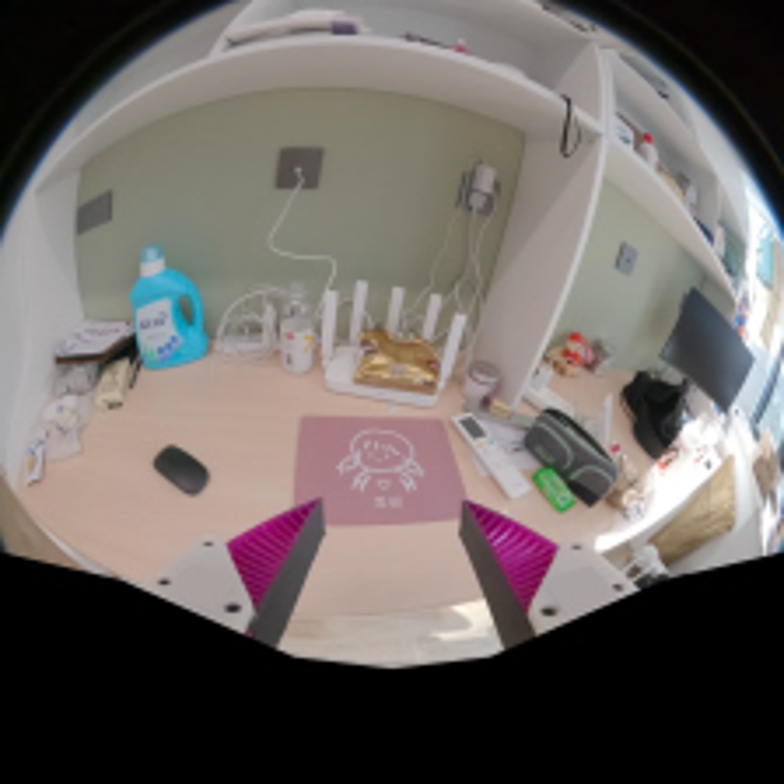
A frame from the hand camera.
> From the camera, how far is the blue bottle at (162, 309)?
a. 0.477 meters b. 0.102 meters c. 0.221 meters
a
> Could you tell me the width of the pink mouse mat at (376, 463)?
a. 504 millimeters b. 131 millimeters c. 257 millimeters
c
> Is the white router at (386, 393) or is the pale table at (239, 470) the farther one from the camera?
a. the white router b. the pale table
a
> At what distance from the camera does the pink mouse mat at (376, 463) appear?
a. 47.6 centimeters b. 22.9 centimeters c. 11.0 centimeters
a
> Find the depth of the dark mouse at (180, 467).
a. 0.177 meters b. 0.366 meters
b
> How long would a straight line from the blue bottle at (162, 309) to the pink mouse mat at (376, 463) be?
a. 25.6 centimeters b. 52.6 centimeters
b
